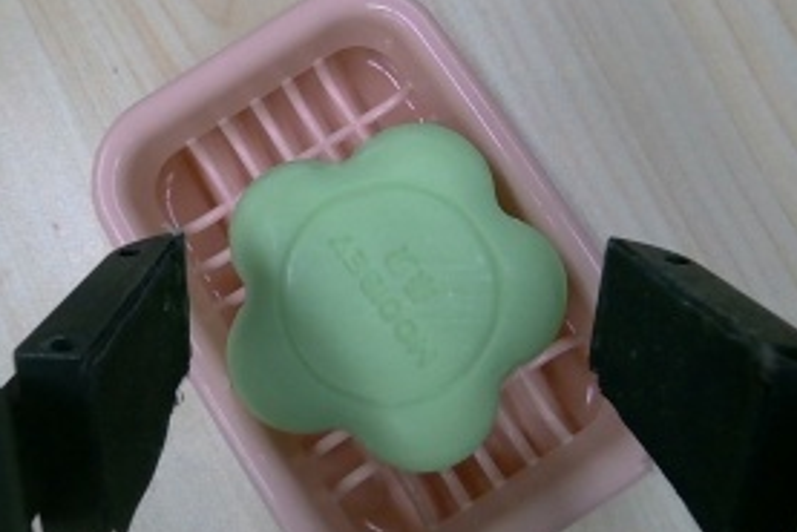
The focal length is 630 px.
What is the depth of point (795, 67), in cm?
16.4
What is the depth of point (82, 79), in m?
0.173
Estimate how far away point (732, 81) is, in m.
0.164
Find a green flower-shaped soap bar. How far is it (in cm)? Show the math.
Location: (404, 283)
Opposite edges: (230, 237), (551, 338)
Apparent span = √((551 - 230)² + (338 - 237)²) = 337 px
True span ≈ 6.3 cm
Distance from the camera = focal length · true span / apparent span = 630 · 6.3 / 337 = 11.8 cm
